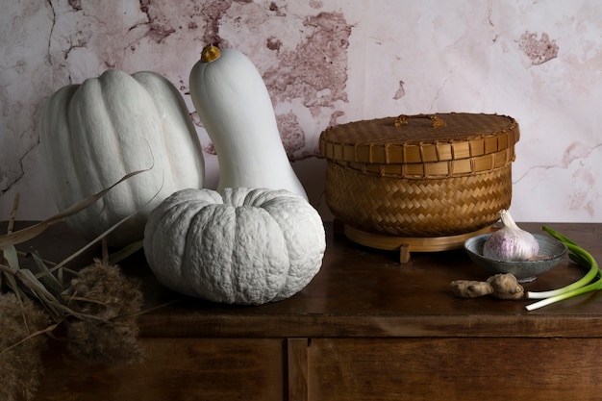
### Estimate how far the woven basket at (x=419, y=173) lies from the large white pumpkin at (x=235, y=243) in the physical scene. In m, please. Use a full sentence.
The distance separating the large white pumpkin at (x=235, y=243) and the woven basket at (x=419, y=173) is roughly 0.27 meters.

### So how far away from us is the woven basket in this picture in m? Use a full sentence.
The woven basket appears at a camera distance of 1.36 meters.

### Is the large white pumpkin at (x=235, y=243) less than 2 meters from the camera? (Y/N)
Y

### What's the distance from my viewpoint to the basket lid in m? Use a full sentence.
The camera sees the basket lid at a depth of 1.39 meters.

